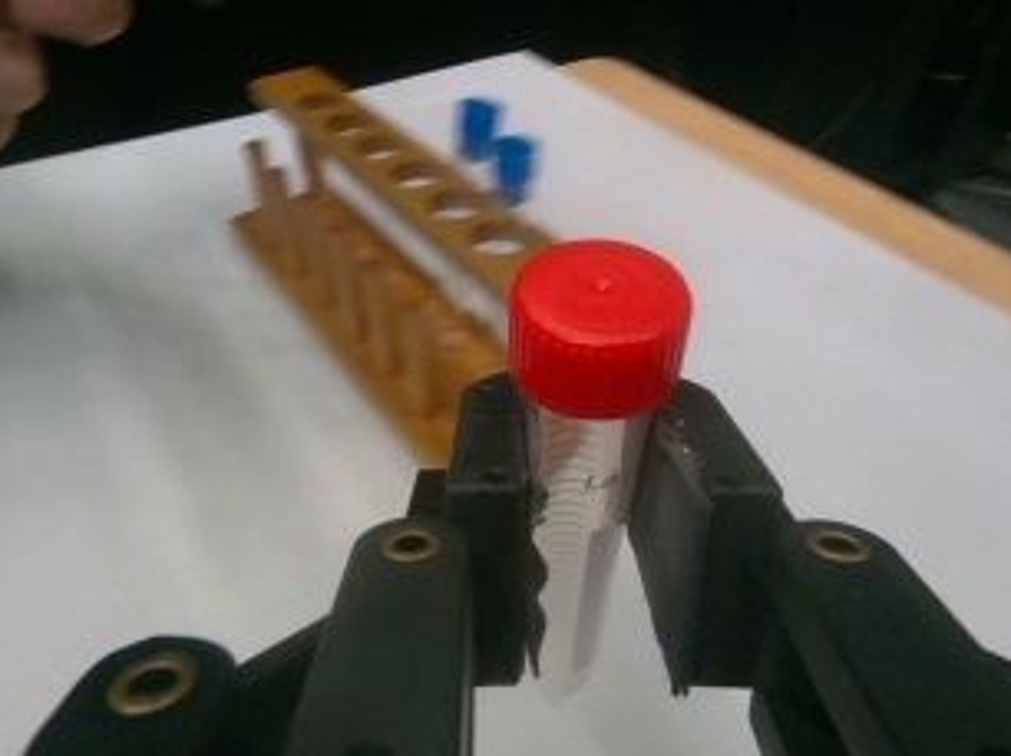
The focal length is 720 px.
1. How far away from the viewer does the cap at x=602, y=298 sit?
~7cm
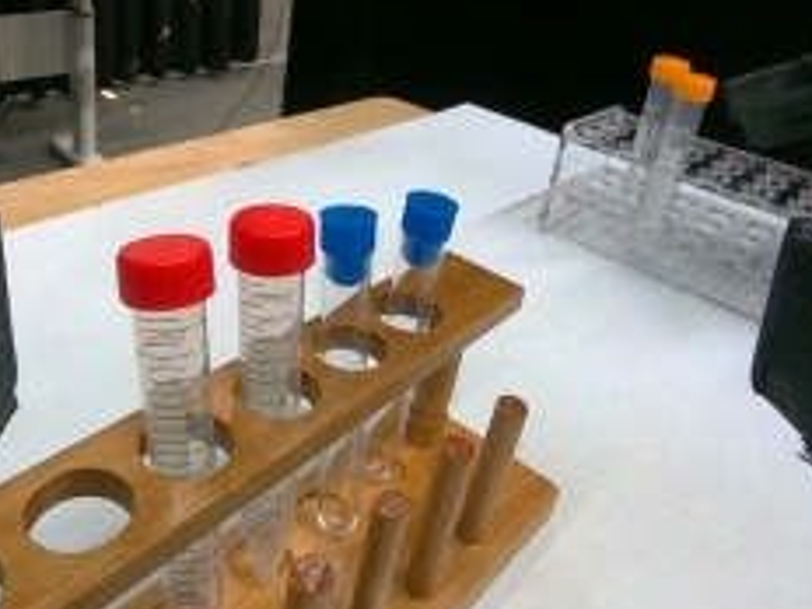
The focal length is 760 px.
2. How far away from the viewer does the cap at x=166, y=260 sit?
~16cm
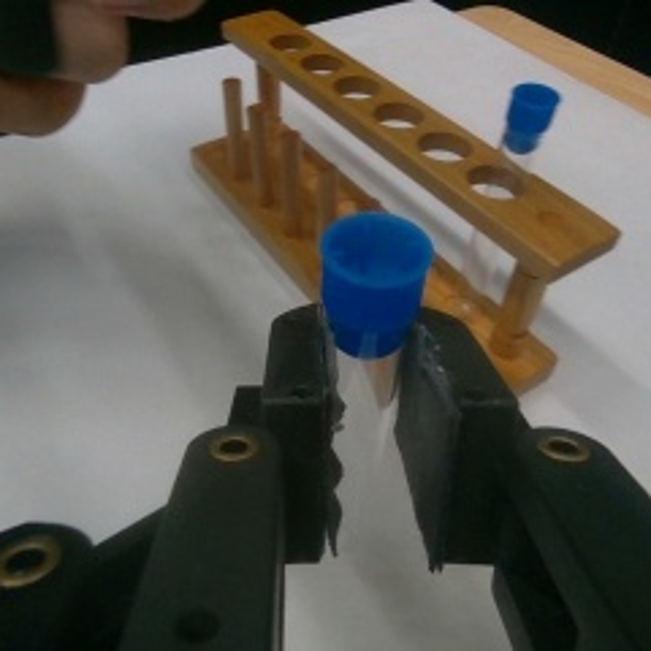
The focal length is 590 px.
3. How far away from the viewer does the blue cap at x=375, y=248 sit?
~7cm
